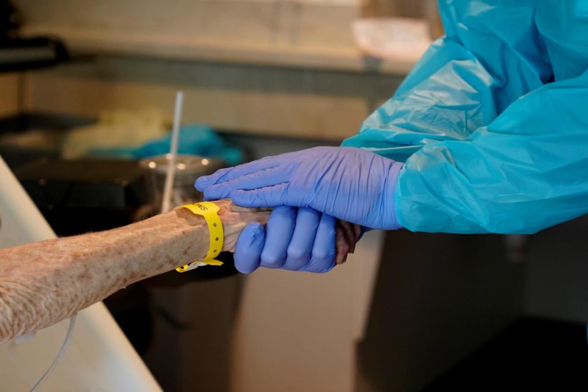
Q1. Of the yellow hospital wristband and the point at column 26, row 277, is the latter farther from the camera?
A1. no

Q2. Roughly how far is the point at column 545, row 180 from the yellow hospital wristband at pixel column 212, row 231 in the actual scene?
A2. 30 centimetres

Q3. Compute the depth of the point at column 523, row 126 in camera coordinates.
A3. 84 centimetres

